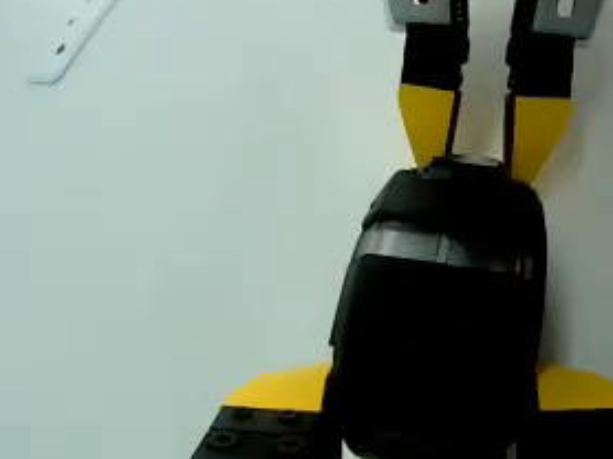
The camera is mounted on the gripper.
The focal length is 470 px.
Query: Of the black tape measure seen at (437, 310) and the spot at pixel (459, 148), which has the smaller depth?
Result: black tape measure seen at (437, 310)
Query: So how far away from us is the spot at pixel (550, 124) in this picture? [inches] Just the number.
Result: 5.9
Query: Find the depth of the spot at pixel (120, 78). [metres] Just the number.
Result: 0.286
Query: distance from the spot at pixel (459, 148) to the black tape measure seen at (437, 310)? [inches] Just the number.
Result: 5.0
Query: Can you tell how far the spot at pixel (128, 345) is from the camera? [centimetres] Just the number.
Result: 20.6
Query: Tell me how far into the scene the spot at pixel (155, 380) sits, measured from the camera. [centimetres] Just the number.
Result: 19.6
